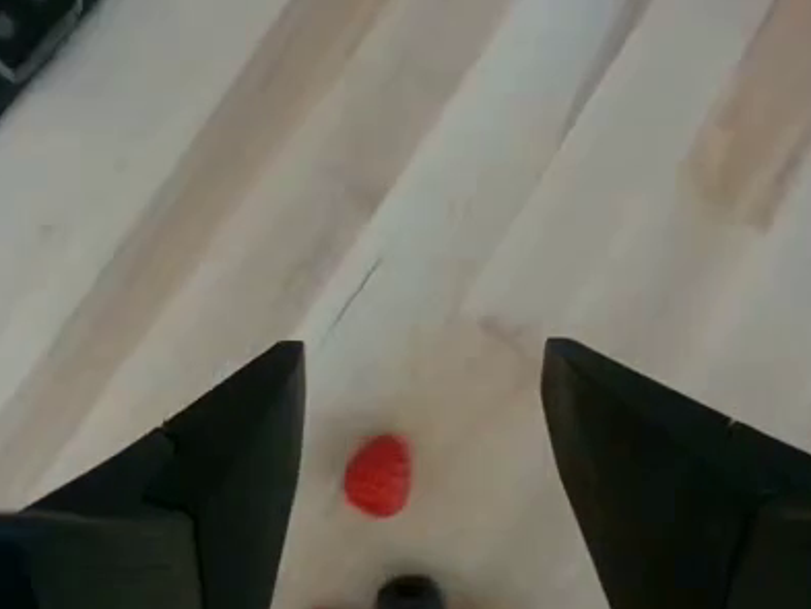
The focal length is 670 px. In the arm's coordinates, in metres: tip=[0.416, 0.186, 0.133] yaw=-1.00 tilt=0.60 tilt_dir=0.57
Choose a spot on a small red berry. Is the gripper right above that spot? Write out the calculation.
Small red berry: pixel (378, 477)
Going straight down, the gripper lands at: (402, 405)
Error right in the image ~ -0.008 m
Error up in the image ~ -0.024 m
Image right, in the arm's axes = (cos(yaw), sin(yaw)) = (cos(-1.00), sin(-1.00)) = (0.540, -0.841)
Image up, in the arm's axes = (-sin(yaw), cos(yaw)) = (0.841, 0.540)
Move = error right * image right + error up * image up = -0.008 * (0.540, -0.841) + (-0.024) * (0.841, 0.540) = (-0.025, -0.006) m
Target = tip + move = (0.416, 0.186) + (-0.025, -0.006) = (0.391, 0.180) m
Length of the move = sqrt((-0.025)**2 + (-0.006)**2) = 0.026 m
Lined up (within 0.02 m)? 0.026 >= 0.02, so no
